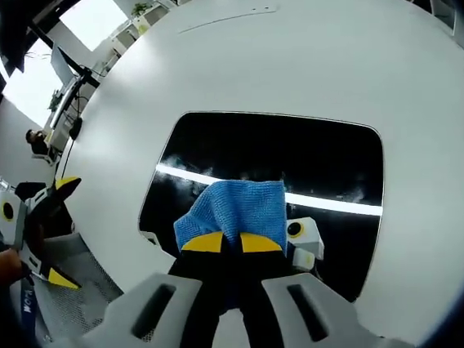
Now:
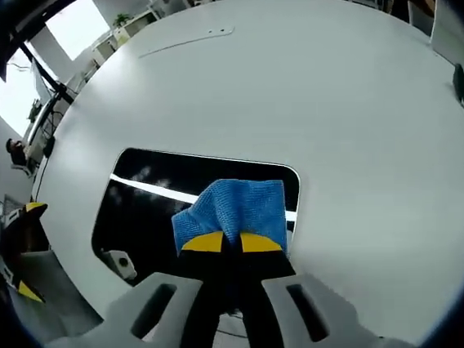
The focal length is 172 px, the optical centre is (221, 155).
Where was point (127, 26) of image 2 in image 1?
[147, 14]
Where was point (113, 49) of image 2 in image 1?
[134, 38]
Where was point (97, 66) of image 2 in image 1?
[118, 54]
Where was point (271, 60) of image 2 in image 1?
[326, 36]
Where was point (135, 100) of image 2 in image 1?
[183, 69]
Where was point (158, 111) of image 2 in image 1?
[216, 76]
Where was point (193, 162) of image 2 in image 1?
[274, 123]
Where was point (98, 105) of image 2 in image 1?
[134, 80]
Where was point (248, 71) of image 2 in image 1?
[308, 43]
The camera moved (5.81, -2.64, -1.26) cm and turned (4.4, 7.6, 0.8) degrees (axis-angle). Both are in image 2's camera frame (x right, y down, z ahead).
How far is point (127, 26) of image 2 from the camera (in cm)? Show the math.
In image 1: (147, 14)
Lens distortion: too large to triangulate
Estimated depth ≈ 266.0 cm
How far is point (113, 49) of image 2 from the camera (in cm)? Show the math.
In image 1: (134, 38)
Lens distortion: too large to triangulate
Estimated depth ≈ 350.1 cm
